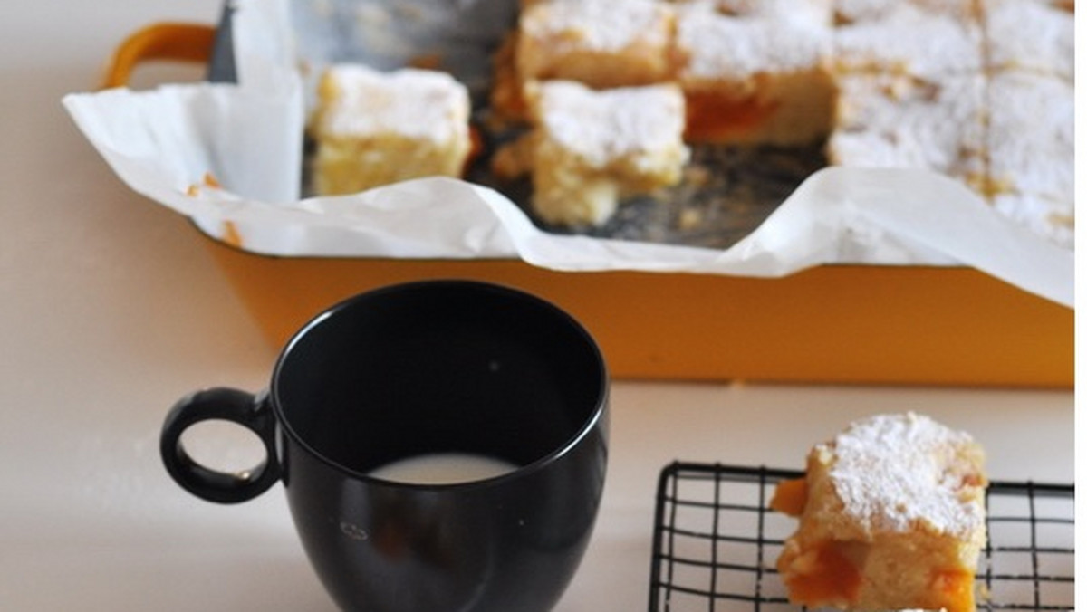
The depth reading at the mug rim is 64.9cm.
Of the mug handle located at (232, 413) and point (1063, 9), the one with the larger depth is point (1063, 9).
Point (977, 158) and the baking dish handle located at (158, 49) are 28.4cm apart.
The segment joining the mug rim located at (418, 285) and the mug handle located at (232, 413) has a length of 6.5cm.
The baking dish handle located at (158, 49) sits 82.9cm from the camera.
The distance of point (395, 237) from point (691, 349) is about 9.7cm.
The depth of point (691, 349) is 73.1cm.
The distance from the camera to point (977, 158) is 81.2cm.
